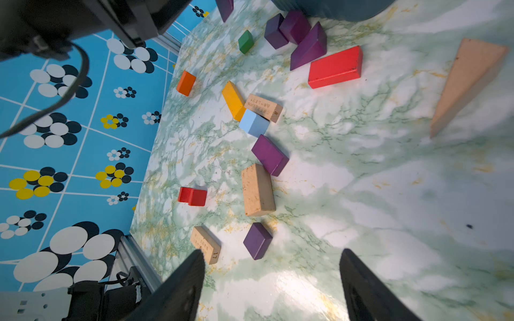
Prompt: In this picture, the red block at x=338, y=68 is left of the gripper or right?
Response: right

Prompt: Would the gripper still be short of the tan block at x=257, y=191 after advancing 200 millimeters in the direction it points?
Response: no

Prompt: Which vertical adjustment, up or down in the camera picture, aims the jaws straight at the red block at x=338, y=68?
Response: up

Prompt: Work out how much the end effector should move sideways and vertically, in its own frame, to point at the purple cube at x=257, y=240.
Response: 12 millimeters to the left, 97 millimeters down

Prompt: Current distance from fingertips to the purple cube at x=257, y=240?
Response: 135 millimeters

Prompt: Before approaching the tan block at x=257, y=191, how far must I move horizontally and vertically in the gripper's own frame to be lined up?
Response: 12 millimeters to the left, 46 millimeters down

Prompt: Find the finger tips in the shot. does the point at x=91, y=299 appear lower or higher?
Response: lower

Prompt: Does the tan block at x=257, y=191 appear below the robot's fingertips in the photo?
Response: no

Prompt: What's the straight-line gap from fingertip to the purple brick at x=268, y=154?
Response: 159 millimeters

